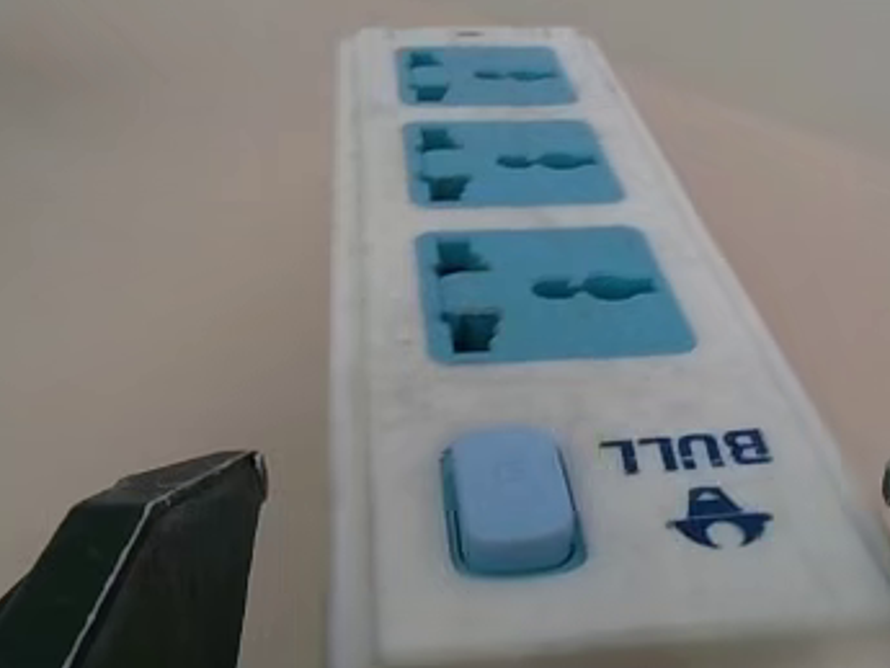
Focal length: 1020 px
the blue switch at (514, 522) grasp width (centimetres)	1.1
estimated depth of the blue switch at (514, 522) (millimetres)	89
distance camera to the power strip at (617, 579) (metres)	0.088
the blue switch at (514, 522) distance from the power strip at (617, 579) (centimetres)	1.0
